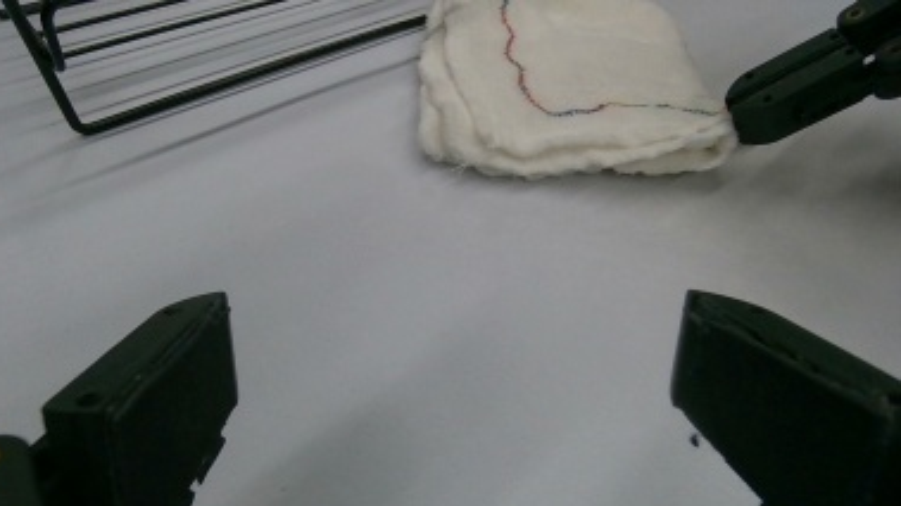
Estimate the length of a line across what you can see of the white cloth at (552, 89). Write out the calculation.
Real size ~ 13.3 cm
Edge pixels: (421, 89), (704, 89)
Size in pixels = 704 - 421 = 283 px
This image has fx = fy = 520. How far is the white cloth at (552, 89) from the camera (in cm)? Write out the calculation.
Distance = focal length * real size / size in pixels = 520 * 13.3 / 283 = 24.4 cm
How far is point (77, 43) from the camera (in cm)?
24.4
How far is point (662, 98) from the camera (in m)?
0.231
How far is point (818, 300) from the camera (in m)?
0.190
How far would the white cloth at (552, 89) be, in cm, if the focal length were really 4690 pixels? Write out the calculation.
Distance = focal length * real size / size in pixels = 4690 * 13.3 / 283 = 220.4 cm
